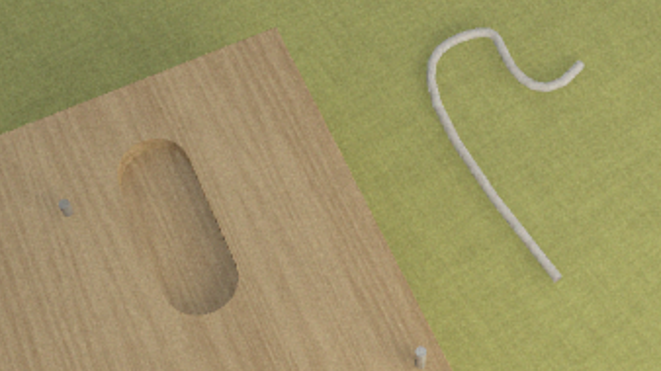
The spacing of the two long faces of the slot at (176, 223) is 3 cm.
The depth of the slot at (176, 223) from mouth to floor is 1 cm.
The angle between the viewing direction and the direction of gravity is 26°.
